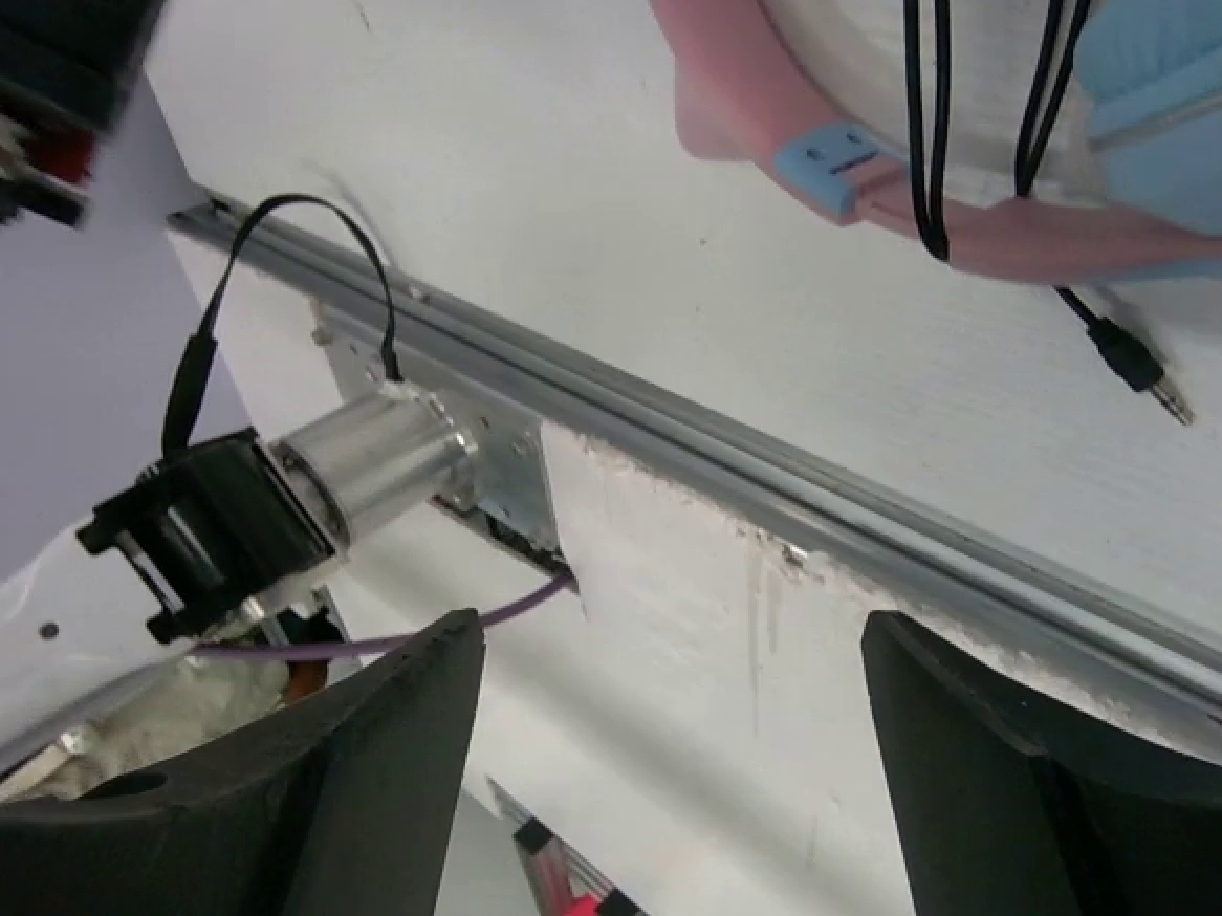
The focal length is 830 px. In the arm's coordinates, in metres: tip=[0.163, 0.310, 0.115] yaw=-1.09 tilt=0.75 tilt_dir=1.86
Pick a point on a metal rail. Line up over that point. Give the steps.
Metal rail: pixel (1170, 671)
Spot straight below the gripper: (988, 353)
Error right in the image ≈ 0.074 m
Error up in the image ≈ -0.072 m
Image right, in the arm's axes = (cos(yaw), sin(yaw)) = (cos(-1.09), sin(-1.09)) = (0.462, -0.887)
Image up, in the arm's axes = (-sin(yaw), cos(yaw)) = (0.887, 0.462)
Move = error right · image right + error up · image up = 0.074 · (0.462, -0.887) + (-0.072) · (0.887, 0.462) = (-0.030, -0.099) m
New position = tip + move = (0.163, 0.310) + (-0.030, -0.099) = (0.133, 0.211) m
Length of the move = √((-0.030)² + (-0.099)²) = 0.103 m
Lined up to begin with (within 0.02 m)? 0.103 ≥ 0.02, so no
